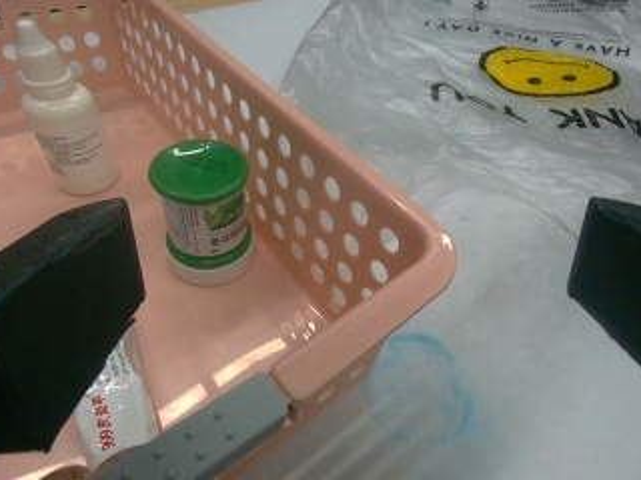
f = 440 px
**Question:** Is pixel (253, 205) less than 9 centimeters from the camera? (yes/no)
**Answer:** no

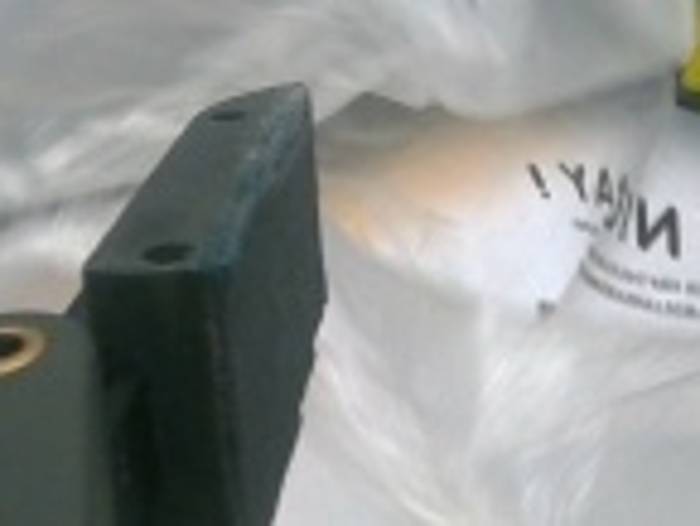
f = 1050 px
**Question:** Is pixel (229, 258) less than 3 centimeters from the camera? (yes/no)
**Answer:** no

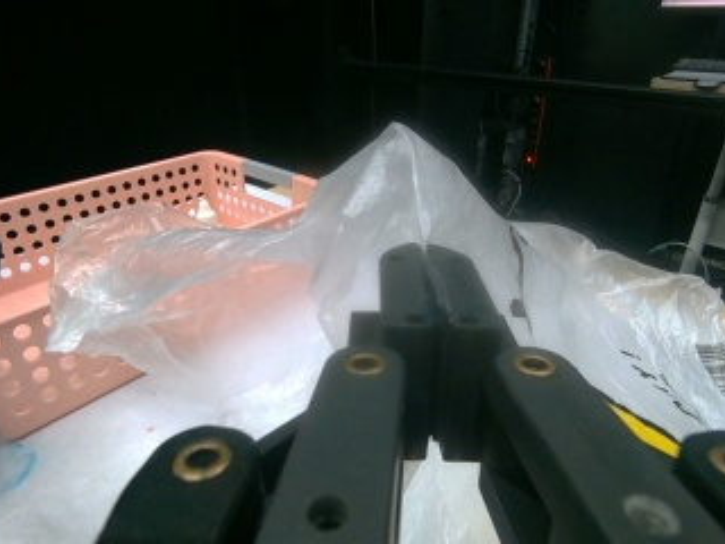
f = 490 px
**Question:** Is pixel (601, 130) less than 400 centimeters from the camera? (yes/no)
**Answer:** yes

